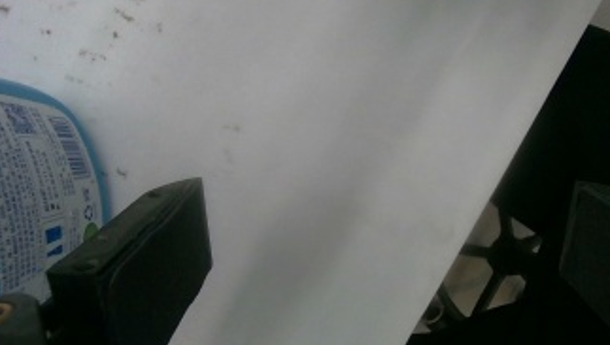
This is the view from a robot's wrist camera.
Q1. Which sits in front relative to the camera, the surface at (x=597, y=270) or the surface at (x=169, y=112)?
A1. surface at (x=597, y=270)

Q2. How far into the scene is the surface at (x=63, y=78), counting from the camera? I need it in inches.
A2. 7.0

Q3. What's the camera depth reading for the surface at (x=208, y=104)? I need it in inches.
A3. 7.1

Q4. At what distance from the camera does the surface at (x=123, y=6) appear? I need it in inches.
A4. 6.9

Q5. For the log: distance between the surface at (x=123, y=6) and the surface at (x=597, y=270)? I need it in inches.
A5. 7.4

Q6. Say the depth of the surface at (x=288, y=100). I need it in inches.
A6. 7.2

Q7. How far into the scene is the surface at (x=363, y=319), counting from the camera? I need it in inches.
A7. 7.6

